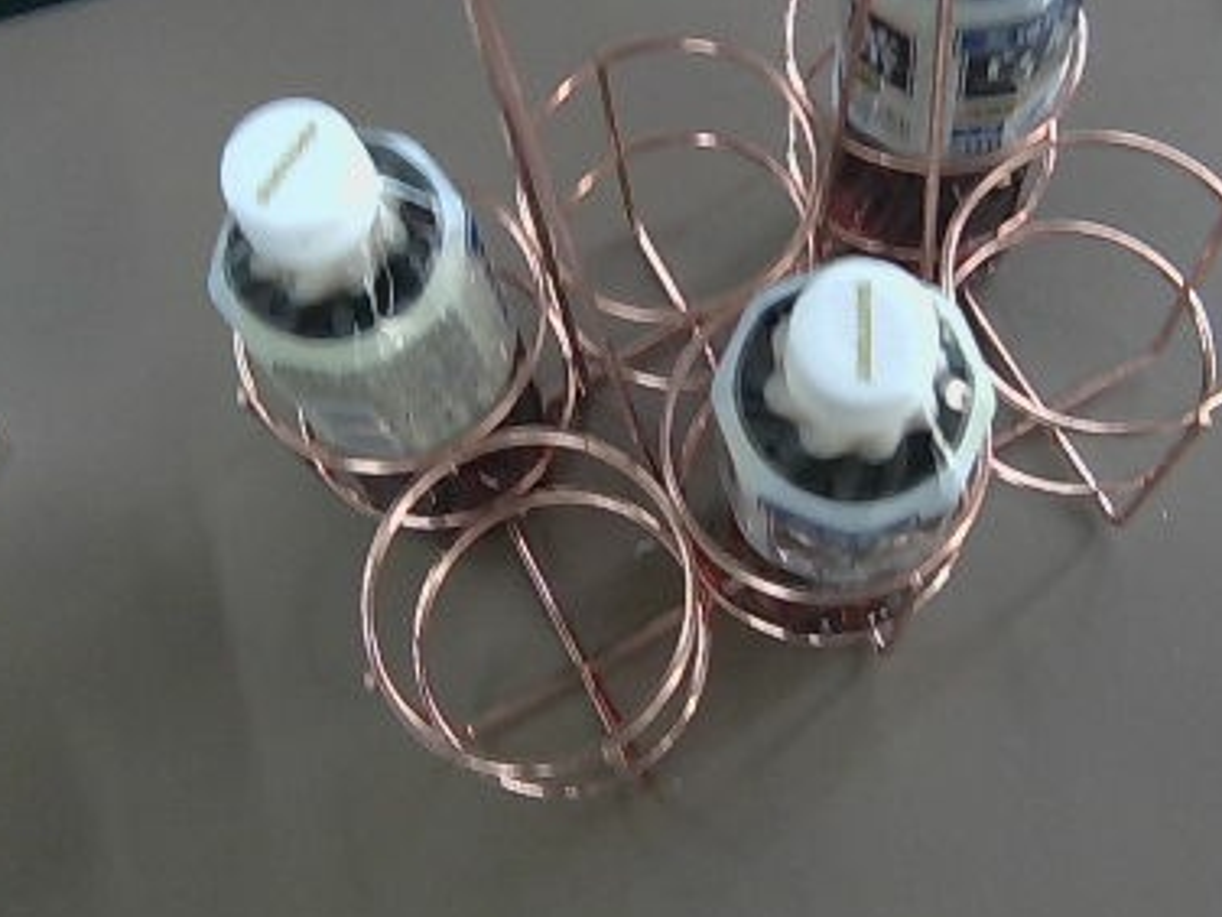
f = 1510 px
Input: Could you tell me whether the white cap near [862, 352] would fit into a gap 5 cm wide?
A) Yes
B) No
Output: A)
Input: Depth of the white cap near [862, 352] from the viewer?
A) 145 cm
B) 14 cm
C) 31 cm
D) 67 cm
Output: C)
